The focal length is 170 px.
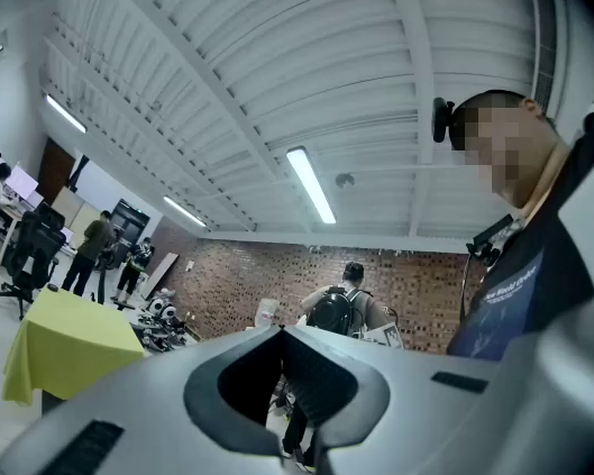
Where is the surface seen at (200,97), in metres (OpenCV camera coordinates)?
(-1.042, -1.602, 1.393)

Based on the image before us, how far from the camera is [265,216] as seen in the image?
3.519 m

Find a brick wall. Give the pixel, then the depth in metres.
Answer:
(235, 279), 3.348 metres

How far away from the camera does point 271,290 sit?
287.0 cm

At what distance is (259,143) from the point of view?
5.935 feet

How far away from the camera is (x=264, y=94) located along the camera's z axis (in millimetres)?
1352

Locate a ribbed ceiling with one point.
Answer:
(252,65)

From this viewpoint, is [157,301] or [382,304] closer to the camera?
[382,304]

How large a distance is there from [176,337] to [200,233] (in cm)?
324.2

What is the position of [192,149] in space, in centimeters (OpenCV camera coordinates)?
(-159.4, -138.3, 216.4)

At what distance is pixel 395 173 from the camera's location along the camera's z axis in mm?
1810

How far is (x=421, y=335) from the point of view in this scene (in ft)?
5.509

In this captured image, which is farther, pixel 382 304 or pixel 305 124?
pixel 382 304

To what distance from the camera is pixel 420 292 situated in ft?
6.368

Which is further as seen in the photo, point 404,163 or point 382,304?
point 382,304

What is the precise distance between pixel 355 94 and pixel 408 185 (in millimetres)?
1253

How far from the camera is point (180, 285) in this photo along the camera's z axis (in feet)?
13.177

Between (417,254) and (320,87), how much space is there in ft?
7.768

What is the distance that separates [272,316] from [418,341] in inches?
80.17
